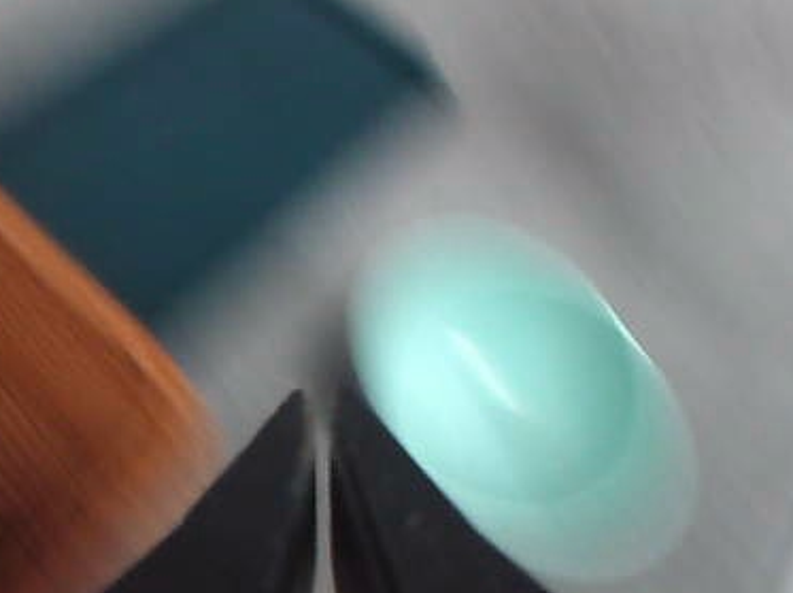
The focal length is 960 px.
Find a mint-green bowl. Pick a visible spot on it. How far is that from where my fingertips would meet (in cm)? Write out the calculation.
Where the fingertips would meet: pixel (331, 418), depth ≈ 12.3 cm
Mint-green bowl: pixel (504, 375), depth ≈ 43.9 cm
Forward = object depth − fingertip depth = 43.9 − 12.3 = 31.6 cm
Right of the fingertips ≈ 8.1 cm
Down from the fingertips ≈ 5.6 cm
Straight-line distance = √(forward² + right² + down²) = √(31.6² + 8.1² + 5.6²) = 33.1 cm
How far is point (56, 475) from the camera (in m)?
0.369
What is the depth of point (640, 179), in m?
0.536
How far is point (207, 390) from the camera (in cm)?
41.3
